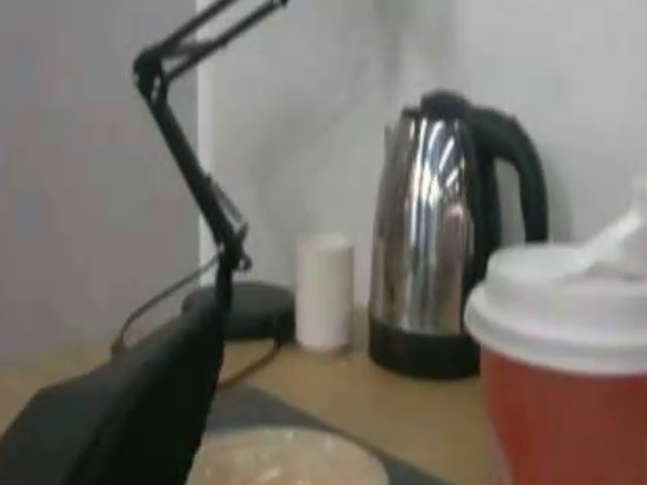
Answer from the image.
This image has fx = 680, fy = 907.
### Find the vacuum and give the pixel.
This photo doesn't show any vacuum.

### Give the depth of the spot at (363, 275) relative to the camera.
~40 inches.

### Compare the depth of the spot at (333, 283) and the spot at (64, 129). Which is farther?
The spot at (64, 129).

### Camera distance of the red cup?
~9 inches.

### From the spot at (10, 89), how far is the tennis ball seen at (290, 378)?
I can't find the tennis ball in this picture.

